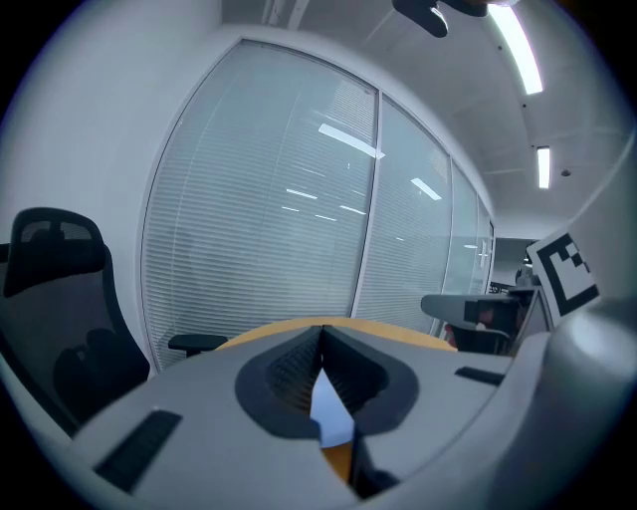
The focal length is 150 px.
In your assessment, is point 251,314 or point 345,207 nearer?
point 251,314

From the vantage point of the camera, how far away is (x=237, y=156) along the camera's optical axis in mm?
531

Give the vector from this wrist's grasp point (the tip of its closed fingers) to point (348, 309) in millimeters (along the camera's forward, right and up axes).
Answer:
(697, 154, -253)

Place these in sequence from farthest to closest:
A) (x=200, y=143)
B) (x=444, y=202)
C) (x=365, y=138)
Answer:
(x=444, y=202) → (x=365, y=138) → (x=200, y=143)

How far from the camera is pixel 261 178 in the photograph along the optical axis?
582 millimetres

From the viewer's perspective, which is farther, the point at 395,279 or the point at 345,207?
the point at 395,279

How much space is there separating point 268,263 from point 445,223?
1.519 meters

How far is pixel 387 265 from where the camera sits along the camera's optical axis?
34.55 inches

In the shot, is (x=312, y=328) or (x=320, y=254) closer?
(x=312, y=328)

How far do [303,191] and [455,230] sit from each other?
5.248 feet

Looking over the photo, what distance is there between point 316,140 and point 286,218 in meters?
0.437

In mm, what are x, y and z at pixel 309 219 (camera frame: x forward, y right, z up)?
(680, -50, 163)

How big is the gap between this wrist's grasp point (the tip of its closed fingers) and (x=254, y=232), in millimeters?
580

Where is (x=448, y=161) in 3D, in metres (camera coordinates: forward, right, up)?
(1.166, 1.383, 1.004)

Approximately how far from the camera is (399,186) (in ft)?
2.872

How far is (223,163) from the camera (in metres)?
0.513

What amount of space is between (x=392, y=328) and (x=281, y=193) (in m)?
0.811

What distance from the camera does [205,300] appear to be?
53.4 centimetres

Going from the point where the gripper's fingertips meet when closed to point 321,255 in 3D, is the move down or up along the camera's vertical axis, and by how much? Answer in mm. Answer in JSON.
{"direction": "up", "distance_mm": 50}

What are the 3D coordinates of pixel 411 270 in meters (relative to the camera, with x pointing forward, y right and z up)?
(0.976, 0.656, -0.112)

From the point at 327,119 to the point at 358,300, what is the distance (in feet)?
3.387

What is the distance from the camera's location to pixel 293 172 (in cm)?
63.0

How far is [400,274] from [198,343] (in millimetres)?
1132

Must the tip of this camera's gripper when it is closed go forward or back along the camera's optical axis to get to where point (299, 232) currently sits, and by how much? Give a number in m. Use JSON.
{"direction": "forward", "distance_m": 0.557}

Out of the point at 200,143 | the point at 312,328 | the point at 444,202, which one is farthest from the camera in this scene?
the point at 444,202

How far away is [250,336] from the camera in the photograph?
1.422ft

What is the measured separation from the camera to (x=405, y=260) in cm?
94.2
